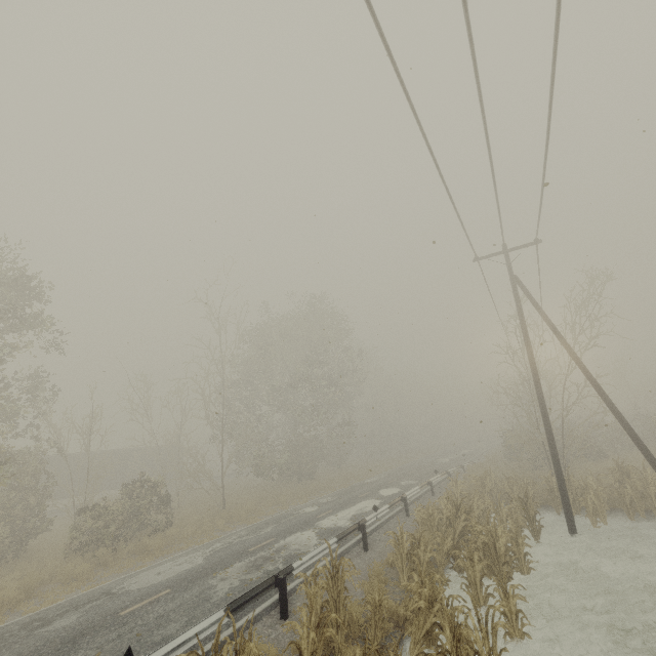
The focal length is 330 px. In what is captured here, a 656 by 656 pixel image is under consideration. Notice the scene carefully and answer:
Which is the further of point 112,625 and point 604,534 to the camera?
point 604,534

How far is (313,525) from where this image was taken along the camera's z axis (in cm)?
1616

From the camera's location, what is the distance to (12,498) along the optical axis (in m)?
16.9

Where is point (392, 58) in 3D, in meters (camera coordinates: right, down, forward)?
(1.16, -4.89, 5.96)

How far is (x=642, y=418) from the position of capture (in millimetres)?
29812

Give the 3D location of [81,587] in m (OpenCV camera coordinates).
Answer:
(-9.28, 9.78, 12.34)

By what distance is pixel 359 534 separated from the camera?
1426 cm

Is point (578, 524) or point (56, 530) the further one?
point (56, 530)

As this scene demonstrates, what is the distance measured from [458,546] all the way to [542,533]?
5396 millimetres

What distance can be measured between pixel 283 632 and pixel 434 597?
12.5ft

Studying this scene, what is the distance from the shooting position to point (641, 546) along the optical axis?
1111 centimetres

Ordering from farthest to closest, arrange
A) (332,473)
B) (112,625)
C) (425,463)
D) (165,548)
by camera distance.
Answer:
(332,473) > (425,463) > (165,548) > (112,625)

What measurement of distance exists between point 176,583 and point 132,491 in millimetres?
9630

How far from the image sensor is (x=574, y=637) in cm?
738

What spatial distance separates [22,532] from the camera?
17.1 m

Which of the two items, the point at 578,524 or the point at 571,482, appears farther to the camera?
the point at 571,482

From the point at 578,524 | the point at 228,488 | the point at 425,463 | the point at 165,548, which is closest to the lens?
the point at 578,524

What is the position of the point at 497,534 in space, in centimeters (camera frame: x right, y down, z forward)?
(531, 646, 1026)

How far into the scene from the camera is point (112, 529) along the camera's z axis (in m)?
15.8

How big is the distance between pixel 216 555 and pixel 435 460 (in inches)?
1186

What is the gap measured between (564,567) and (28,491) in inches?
973

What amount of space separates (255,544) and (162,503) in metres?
7.88

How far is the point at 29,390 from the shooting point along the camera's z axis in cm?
1830
